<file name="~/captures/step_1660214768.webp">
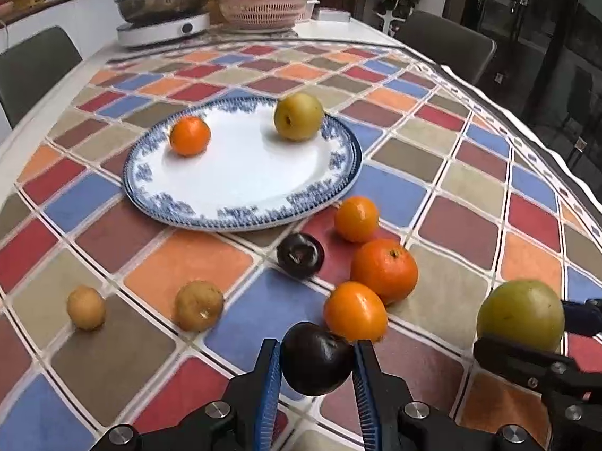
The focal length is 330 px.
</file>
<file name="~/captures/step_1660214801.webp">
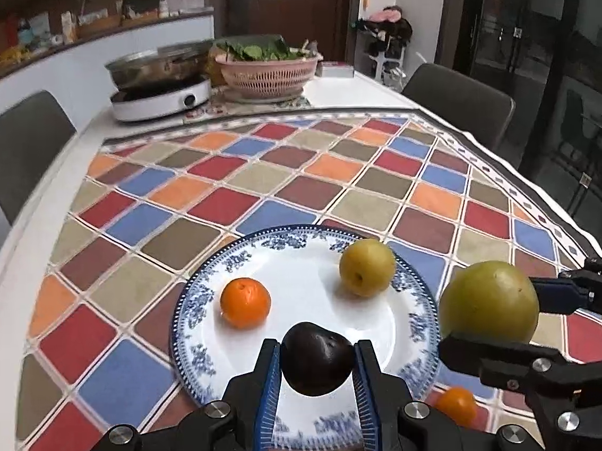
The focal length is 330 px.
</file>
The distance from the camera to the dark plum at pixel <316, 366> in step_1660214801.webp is 4.3 inches.
